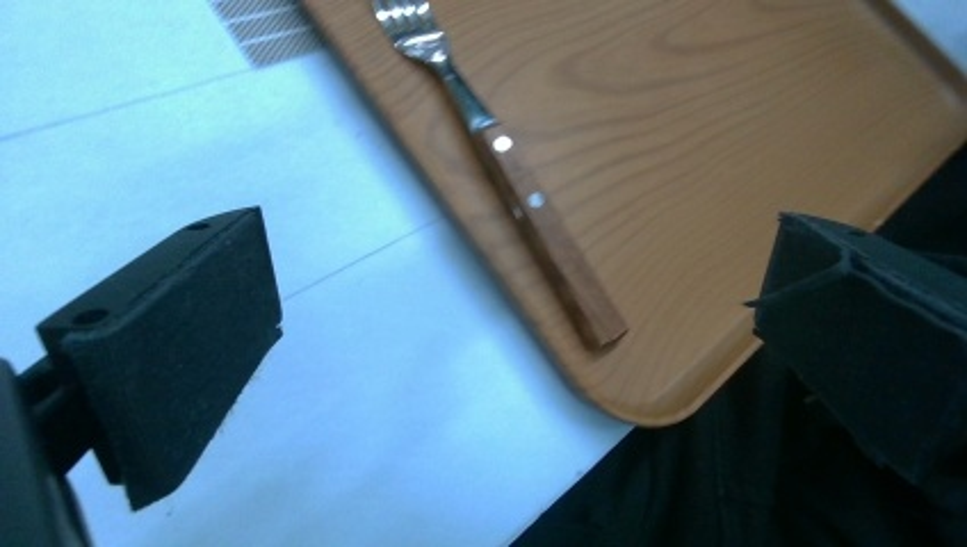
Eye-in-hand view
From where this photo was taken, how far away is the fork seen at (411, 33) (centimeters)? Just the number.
22.2
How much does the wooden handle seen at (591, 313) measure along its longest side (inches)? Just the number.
4.0
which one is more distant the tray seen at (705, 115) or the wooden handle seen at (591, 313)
tray
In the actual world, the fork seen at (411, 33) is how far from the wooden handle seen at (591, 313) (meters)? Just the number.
0.147
